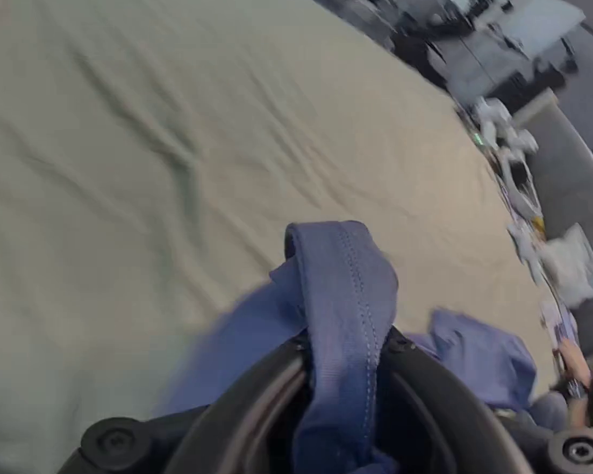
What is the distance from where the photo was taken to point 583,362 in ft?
1.54

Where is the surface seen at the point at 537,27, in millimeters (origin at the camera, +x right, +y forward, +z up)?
(2217, 1756, 1979)

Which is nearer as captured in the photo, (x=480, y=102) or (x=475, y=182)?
(x=475, y=182)

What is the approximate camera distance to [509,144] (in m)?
1.00

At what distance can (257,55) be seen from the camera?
499 mm

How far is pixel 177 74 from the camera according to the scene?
372mm

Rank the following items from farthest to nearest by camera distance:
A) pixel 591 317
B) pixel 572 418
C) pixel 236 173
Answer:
pixel 591 317, pixel 572 418, pixel 236 173

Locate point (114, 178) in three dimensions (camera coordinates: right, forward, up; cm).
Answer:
(-18.3, 26.9, 5.1)

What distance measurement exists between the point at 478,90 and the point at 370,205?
9.536 ft

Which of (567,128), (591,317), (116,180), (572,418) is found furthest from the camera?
(567,128)

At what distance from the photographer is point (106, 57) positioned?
1.035 feet

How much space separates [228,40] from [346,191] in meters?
0.36

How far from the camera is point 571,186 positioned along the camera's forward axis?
2.679ft

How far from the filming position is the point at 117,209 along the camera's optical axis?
259 millimetres

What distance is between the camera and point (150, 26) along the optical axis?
385mm

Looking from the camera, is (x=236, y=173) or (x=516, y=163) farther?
(x=516, y=163)

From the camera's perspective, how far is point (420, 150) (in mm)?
670

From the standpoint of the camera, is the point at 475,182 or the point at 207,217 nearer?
the point at 207,217

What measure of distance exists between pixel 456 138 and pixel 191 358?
3.281 ft

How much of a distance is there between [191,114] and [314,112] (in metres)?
0.23

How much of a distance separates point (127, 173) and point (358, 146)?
390mm

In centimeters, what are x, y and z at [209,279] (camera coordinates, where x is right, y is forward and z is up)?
(-8.2, 27.9, -4.0)

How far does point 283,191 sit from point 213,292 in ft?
0.52
